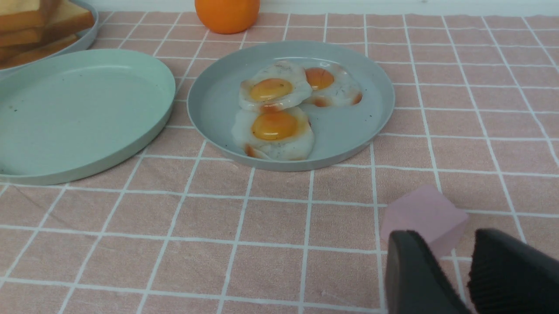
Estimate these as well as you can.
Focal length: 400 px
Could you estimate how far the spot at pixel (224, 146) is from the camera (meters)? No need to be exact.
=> around 0.34 meters
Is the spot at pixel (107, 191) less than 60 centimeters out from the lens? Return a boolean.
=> true
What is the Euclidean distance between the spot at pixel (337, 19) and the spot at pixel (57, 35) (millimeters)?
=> around 330 millimeters
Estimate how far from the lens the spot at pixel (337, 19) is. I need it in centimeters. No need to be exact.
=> around 50 centimeters
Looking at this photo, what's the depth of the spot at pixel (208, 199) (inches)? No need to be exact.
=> around 12 inches
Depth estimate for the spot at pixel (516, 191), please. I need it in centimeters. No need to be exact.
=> around 29 centimeters
